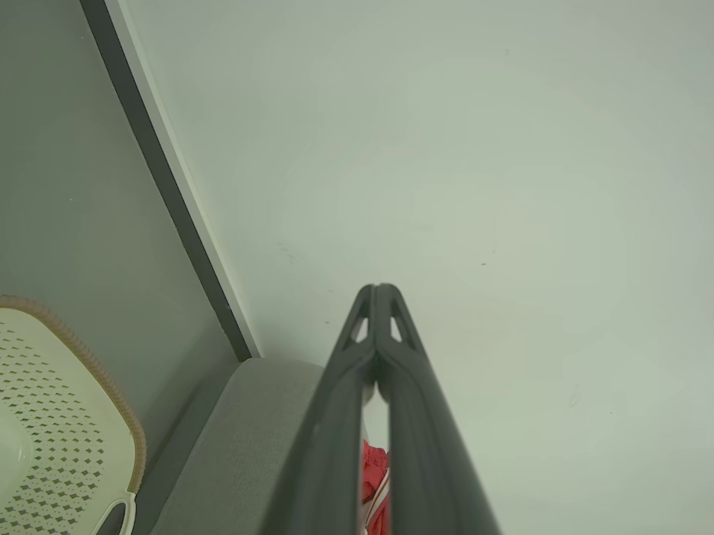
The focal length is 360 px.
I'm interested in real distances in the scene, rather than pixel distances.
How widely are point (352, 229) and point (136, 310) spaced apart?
0.413 m

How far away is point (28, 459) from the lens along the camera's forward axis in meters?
0.420

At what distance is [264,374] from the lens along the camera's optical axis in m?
0.870

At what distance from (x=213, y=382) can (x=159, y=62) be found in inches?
24.89

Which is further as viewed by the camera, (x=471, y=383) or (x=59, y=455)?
(x=471, y=383)

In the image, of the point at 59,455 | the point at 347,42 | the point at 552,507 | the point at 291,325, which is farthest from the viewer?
the point at 552,507

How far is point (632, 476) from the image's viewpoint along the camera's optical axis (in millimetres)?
858

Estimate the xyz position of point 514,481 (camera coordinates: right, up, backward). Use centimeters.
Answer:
(44.4, -60.5, -95.4)

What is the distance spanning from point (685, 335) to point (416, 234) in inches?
22.54

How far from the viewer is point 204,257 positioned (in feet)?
2.407

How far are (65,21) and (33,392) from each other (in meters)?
0.529

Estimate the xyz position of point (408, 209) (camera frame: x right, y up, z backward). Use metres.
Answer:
(0.094, 0.103, -0.644)

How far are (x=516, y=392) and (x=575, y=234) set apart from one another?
390mm

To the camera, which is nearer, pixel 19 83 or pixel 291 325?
pixel 19 83

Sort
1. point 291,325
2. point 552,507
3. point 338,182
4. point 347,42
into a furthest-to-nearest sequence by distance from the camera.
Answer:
point 552,507 > point 291,325 > point 338,182 > point 347,42

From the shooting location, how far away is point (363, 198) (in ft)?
2.102

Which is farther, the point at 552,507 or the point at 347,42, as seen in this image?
the point at 552,507

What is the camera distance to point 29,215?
0.478m

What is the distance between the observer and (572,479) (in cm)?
90.3

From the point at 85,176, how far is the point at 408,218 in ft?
1.710

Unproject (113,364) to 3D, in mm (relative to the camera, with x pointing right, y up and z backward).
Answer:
(-396, -159, -589)

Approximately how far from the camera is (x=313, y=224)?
2.216 ft

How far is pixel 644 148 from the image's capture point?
1.783ft
